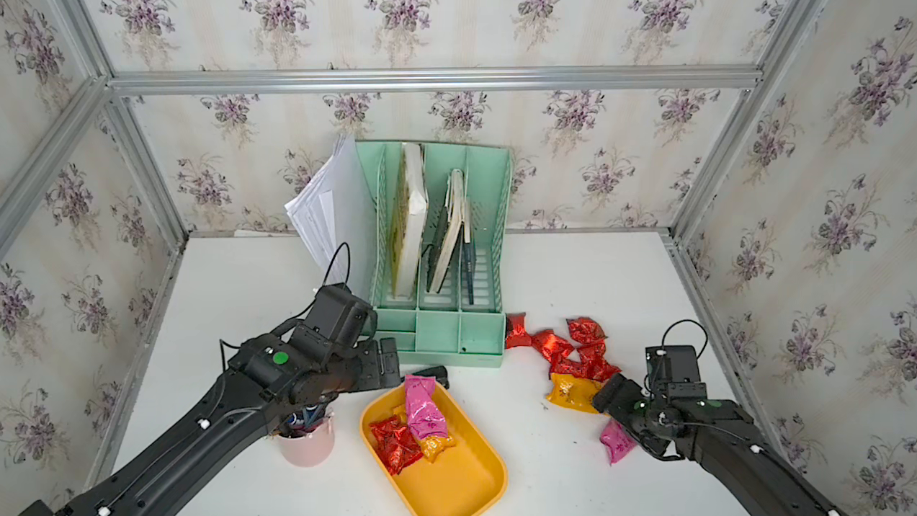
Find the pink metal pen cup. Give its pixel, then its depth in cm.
(307, 447), 88.3 cm
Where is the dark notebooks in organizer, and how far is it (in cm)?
(452, 230), 97.8 cm
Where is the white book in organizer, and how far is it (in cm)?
(412, 198), 90.9 cm
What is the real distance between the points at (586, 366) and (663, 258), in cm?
41.2
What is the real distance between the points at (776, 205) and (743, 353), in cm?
30.1
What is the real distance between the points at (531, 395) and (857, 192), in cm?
60.2
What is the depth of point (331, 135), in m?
1.071
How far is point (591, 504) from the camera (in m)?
0.849
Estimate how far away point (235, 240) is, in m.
1.244
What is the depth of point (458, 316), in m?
0.978
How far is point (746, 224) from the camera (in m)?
1.069
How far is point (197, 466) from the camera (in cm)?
44.9
